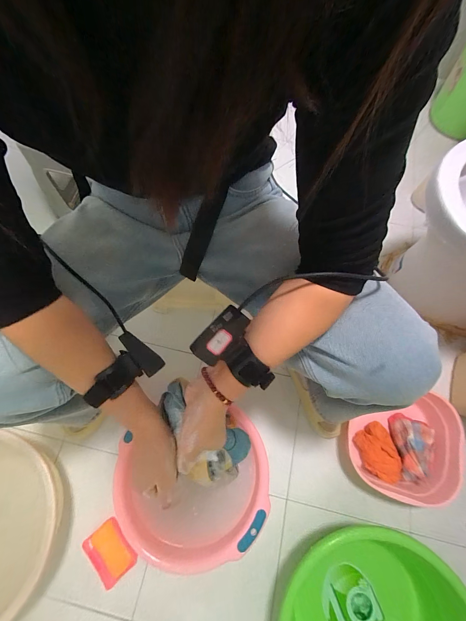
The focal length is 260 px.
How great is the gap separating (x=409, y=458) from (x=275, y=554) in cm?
39.8

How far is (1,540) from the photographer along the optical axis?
59.8 cm

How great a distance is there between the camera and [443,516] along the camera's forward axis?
65.5cm

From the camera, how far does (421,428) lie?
64.6 centimetres

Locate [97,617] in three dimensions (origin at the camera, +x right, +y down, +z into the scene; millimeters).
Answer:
(-314, 710, 599)

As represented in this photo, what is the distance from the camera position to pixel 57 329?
29.9cm

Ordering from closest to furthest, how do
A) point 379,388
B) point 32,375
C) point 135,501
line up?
1. point 379,388
2. point 32,375
3. point 135,501

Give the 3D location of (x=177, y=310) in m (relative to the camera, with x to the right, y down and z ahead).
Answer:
(-0.172, 0.000, 0.799)

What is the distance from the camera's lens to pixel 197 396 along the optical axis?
0.314 meters

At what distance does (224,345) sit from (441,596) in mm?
735

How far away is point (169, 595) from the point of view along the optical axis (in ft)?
2.003

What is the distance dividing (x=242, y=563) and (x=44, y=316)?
743 mm

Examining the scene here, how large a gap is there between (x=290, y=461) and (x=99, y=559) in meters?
0.501

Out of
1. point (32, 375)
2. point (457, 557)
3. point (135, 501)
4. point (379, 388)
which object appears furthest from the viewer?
point (457, 557)

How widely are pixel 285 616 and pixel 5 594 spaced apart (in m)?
0.589

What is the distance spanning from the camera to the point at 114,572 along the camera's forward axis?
592mm

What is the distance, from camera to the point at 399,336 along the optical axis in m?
0.290

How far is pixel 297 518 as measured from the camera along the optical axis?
25.21 inches

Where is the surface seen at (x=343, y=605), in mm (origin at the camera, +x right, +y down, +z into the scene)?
(253, 676, 595)

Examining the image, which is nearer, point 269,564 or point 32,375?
point 32,375

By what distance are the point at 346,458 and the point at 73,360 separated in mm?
706

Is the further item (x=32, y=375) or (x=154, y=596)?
(x=154, y=596)

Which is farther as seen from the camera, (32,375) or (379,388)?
(32,375)
